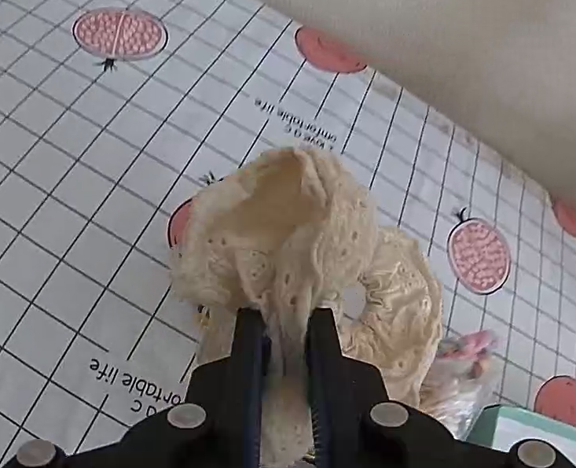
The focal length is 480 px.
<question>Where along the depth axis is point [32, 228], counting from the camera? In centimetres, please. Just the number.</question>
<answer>23.5</answer>
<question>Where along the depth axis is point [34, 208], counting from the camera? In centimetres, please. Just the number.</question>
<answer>24.0</answer>
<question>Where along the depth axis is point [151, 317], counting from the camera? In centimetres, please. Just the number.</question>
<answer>24.4</answer>
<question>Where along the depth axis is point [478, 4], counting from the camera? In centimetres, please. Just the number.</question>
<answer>35.4</answer>
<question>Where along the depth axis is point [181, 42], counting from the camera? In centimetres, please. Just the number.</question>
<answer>34.0</answer>
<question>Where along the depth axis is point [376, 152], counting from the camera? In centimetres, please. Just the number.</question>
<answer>37.2</answer>
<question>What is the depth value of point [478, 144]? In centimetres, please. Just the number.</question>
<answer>43.5</answer>
